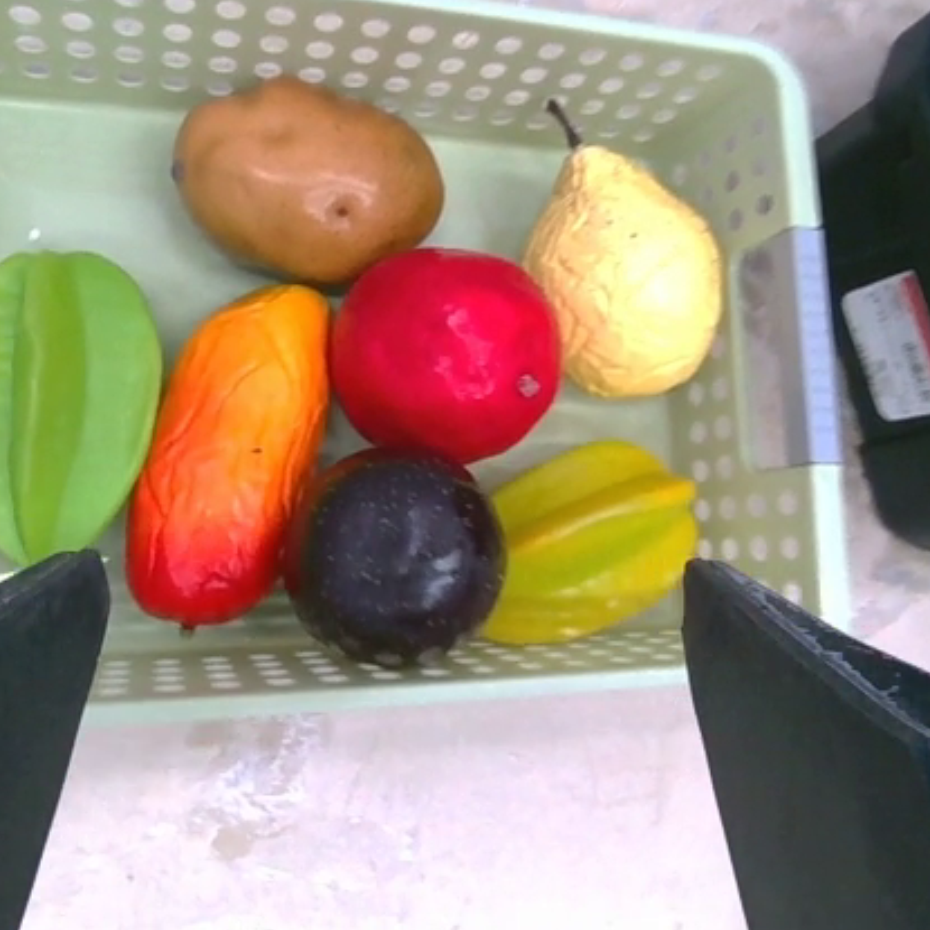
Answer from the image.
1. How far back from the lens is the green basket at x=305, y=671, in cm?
28.1 centimetres
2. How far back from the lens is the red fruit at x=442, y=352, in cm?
28.8 centimetres
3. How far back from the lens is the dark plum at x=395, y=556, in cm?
26.6 centimetres
